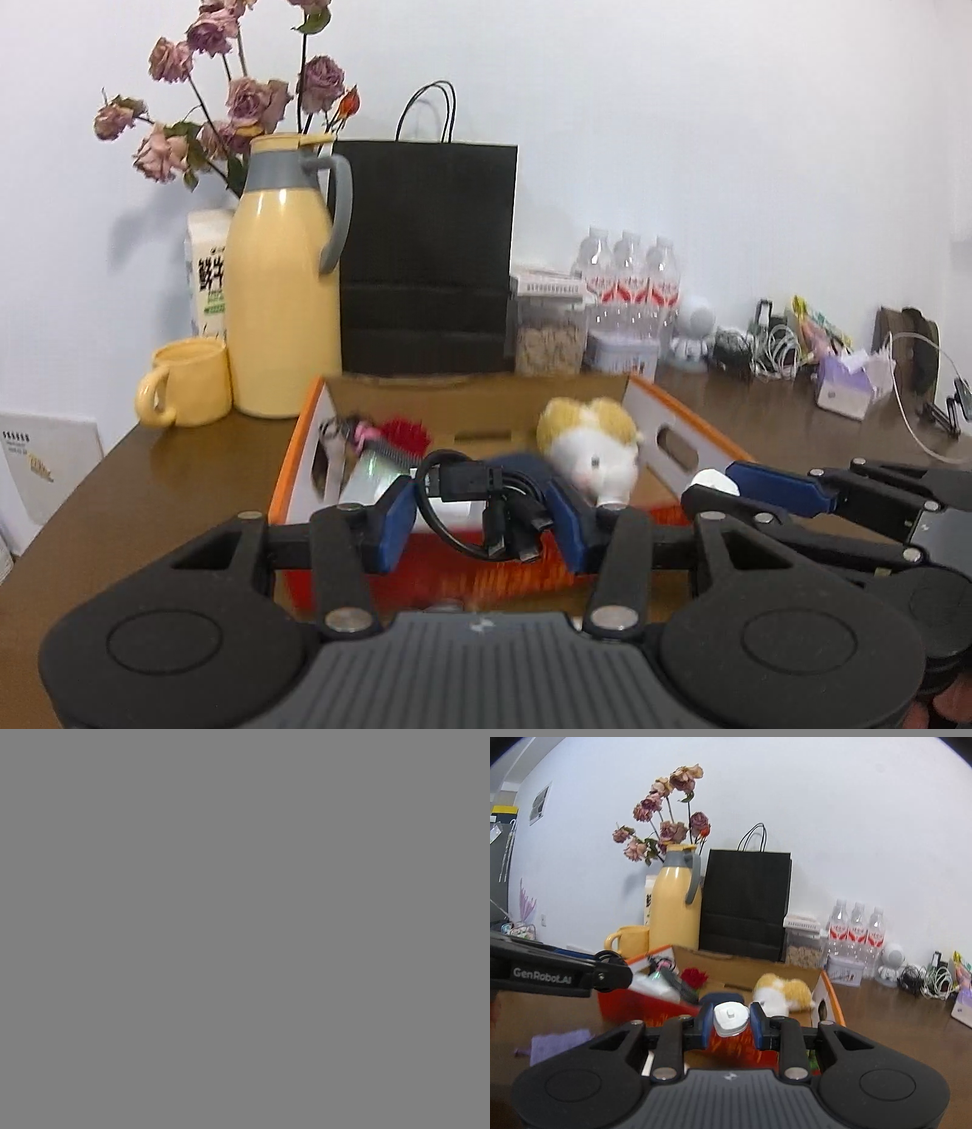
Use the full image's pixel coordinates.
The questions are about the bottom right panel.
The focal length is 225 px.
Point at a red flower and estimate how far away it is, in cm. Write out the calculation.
Location: (694, 976)
Edges: (682, 971), (705, 984)
Size in the image = sqrt((705 - 682)^2 + (984 - 971)^2) = 26 px
Real size ≈ 5.1 cm
Depth = focal length * real size / size in the image = 225 * 5.1 / 26 = 44.1 cm
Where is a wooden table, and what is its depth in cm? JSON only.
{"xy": [897, 1023], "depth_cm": 34.9}
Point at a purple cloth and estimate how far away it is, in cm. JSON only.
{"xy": [559, 1042], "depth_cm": 20.6}
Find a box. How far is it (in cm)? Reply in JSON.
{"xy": [831, 988], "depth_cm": 32.1}
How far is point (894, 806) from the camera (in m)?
0.477
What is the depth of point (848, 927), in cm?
60.4
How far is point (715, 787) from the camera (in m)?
0.661
